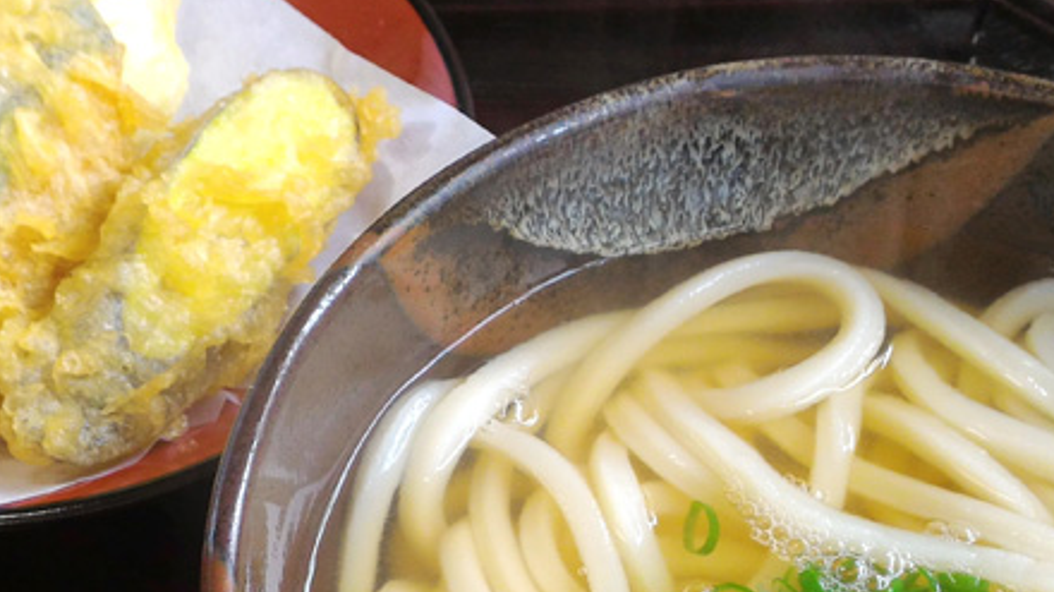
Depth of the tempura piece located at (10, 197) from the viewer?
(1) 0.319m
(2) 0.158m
(1)
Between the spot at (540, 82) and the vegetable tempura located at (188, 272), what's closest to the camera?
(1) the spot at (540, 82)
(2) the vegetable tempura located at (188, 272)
(2)
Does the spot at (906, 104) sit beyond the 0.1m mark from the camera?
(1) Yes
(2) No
(1)
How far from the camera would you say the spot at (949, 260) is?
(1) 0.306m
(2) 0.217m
(1)
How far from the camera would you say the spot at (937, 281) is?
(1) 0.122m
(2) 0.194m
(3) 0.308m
(3)
